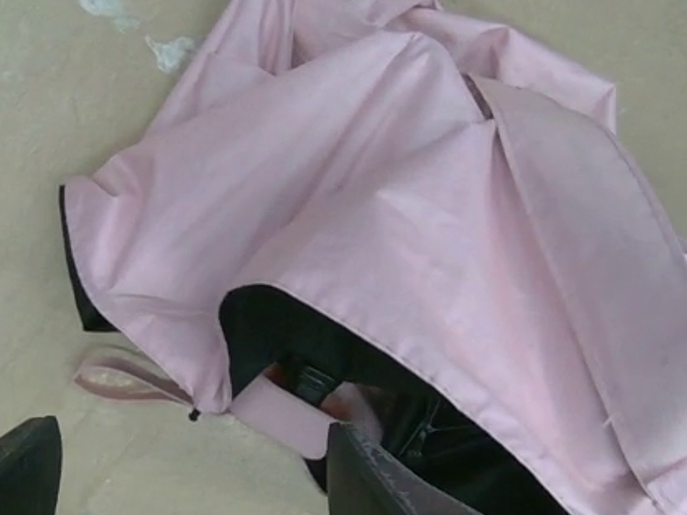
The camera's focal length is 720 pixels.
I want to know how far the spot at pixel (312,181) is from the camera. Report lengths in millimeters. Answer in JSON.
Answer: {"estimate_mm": 233}
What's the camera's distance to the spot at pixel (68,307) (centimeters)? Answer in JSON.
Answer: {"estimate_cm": 29.4}
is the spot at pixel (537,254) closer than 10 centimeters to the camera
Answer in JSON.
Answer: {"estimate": false}
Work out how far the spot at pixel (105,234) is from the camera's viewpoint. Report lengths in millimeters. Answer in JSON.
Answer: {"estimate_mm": 236}
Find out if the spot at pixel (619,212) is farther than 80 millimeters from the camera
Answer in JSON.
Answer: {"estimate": true}
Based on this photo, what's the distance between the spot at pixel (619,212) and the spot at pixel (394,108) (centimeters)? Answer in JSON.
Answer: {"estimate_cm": 7.2}
